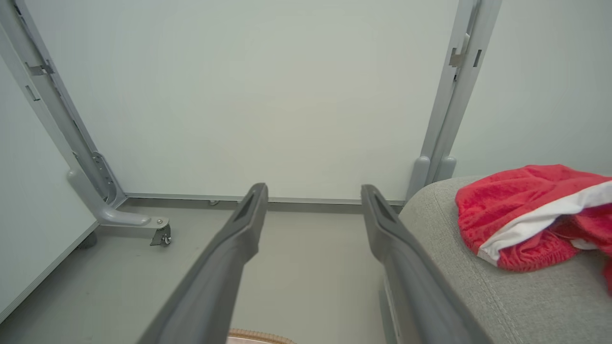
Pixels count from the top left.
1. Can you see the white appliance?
no
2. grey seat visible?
yes
